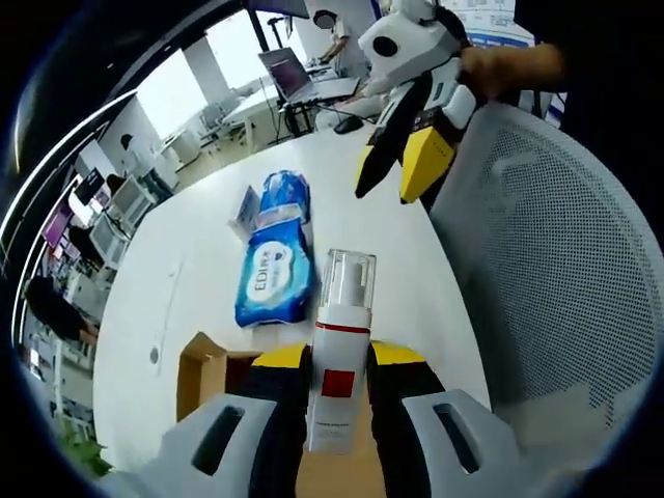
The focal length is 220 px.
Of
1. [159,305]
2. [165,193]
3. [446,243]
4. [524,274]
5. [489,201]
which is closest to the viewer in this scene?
[524,274]

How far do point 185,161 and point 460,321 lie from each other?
521.2cm

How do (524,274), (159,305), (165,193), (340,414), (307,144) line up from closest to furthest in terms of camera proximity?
(340,414) < (524,274) < (159,305) < (307,144) < (165,193)

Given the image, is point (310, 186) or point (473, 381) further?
point (310, 186)

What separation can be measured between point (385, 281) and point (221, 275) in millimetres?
315

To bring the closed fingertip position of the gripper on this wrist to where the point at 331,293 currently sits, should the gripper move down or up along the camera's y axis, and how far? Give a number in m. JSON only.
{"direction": "up", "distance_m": 0.027}

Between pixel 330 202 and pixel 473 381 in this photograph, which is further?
pixel 330 202

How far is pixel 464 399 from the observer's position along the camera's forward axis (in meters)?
0.050

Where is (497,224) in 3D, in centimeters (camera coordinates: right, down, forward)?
(19.0, -2.7, 21.4)

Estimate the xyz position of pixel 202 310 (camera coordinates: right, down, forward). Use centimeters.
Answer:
(-26.5, 12.3, 35.3)

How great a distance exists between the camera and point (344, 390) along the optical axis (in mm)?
94

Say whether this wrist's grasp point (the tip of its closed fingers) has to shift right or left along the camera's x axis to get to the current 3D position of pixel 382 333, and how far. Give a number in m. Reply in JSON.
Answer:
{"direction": "right", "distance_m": 0.057}

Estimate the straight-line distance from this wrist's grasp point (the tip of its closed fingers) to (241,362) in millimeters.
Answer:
153

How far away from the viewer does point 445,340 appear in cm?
23.2

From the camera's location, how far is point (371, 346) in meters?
0.104

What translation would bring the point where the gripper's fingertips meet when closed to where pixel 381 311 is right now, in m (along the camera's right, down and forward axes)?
(0.058, 0.035, 0.155)

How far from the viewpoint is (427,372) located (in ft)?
0.230

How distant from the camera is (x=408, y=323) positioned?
0.260 metres

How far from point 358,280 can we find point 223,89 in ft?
17.133

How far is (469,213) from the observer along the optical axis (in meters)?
0.263

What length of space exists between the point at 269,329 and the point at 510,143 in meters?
0.406

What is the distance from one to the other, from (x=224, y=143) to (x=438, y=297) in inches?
182.53

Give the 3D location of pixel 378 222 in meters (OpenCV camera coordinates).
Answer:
(0.066, -0.042, 0.371)

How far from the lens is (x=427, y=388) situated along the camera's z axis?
6.1 centimetres

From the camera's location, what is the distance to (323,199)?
1.456 feet
